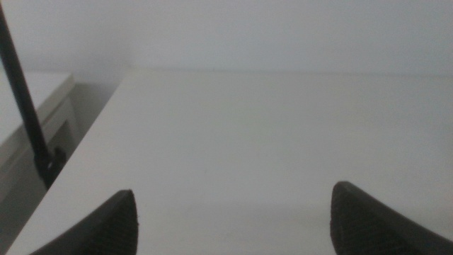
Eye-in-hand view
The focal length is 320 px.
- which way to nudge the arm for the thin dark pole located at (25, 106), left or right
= left
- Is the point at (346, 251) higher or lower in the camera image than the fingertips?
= lower
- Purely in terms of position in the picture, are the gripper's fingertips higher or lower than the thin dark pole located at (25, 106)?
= lower
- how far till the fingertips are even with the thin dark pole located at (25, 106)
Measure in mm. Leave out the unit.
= 312
